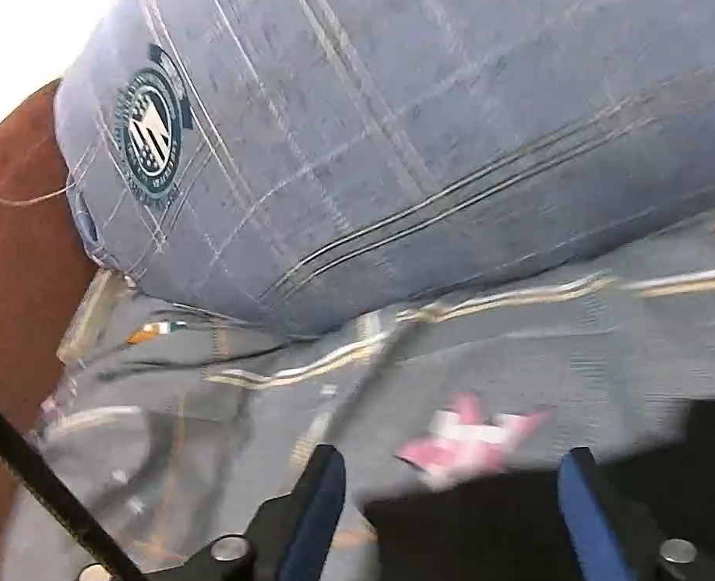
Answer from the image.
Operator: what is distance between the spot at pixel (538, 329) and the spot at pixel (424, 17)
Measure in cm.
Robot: 24.0 cm.
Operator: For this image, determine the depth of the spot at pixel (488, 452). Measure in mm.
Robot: 275 mm.
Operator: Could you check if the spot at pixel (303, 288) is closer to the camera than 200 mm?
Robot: No.
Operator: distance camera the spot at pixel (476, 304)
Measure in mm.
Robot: 393 mm.
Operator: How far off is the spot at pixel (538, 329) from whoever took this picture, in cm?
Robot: 31.8 cm.
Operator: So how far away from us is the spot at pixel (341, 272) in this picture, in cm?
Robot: 45.5 cm.
